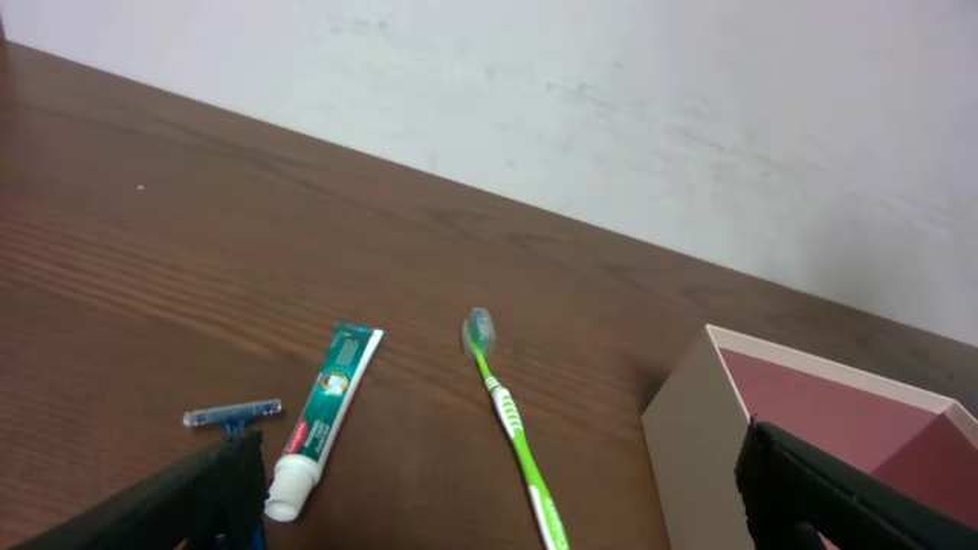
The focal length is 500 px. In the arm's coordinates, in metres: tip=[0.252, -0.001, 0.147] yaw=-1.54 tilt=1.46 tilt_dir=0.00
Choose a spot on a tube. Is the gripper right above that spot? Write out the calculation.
Tube: pixel (355, 342)
Where the gripper would land: below the picture
Gap right in the picture ≈ -0.042 m
Gap up in the picture ≈ 0.188 m
Picture right, in the arm's axes = (cos(yaw), sin(yaw)) = (cos(-1.54), sin(-1.54)) = (0.031, -1.000)
Picture up, in the arm's axes = (-sin(yaw), cos(yaw)) = (1.000, 0.031)
Move = gap right * picture right + gap up * picture up = -0.042 * (0.031, -1.000) + 0.188 * (1.000, 0.031) = (0.187, 0.048) m
Target = tip + move = (0.252, -0.001) + (0.187, 0.048) = (0.439, 0.047) m
Length of the move = sqrt(0.187^2 + 0.048^2) = 0.193 m
Lined up (within 0.02 m)? 0.193 >= 0.02, so no
